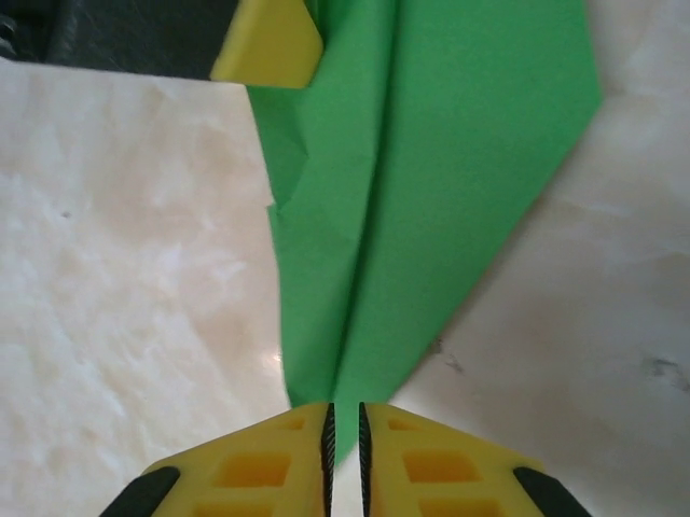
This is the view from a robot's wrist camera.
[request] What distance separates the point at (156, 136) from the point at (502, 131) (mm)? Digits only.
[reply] 133
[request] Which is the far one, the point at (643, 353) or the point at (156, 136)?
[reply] point at (156, 136)
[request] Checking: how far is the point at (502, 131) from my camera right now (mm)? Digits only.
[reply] 111
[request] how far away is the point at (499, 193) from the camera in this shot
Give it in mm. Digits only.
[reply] 113
